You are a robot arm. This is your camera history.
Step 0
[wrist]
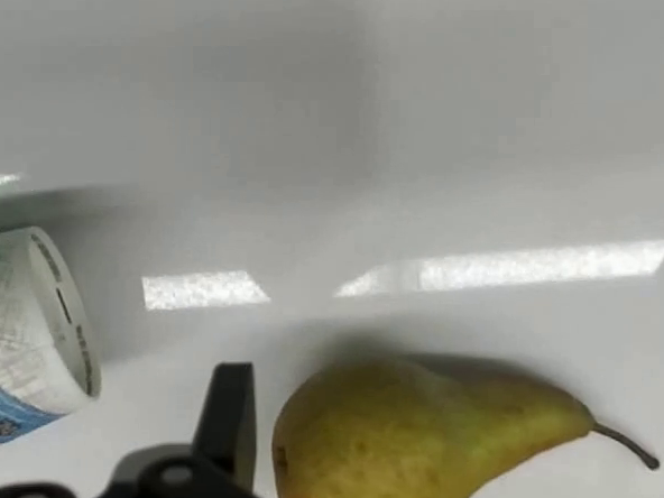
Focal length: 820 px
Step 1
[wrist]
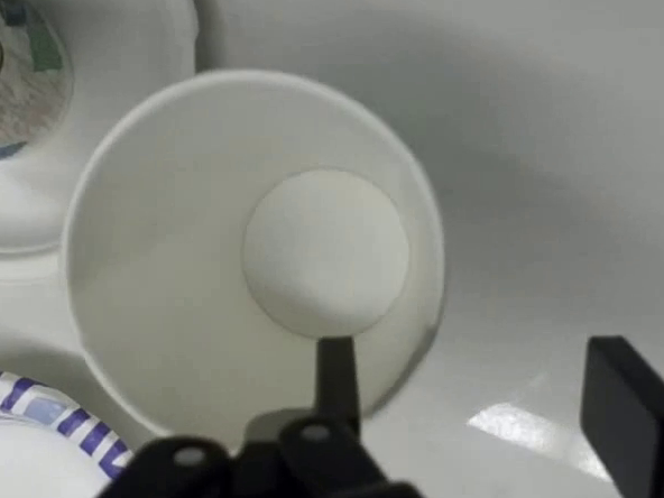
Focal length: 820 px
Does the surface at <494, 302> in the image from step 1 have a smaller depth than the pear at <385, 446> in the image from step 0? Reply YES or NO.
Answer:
NO
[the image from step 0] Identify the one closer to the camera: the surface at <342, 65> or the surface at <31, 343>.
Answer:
the surface at <31, 343>
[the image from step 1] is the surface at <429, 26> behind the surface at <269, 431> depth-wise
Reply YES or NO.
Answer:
YES
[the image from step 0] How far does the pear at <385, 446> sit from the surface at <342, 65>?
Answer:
approximately 0.129 metres
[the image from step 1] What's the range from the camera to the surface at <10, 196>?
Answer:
approximately 0.310 metres
